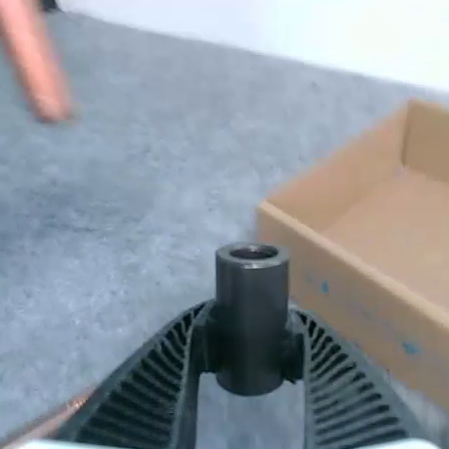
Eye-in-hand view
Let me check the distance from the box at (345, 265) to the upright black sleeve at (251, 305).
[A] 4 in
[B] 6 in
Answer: A
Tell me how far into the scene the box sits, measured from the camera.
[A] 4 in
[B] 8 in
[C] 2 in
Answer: B
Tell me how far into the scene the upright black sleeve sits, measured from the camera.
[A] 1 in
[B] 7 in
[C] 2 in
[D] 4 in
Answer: D
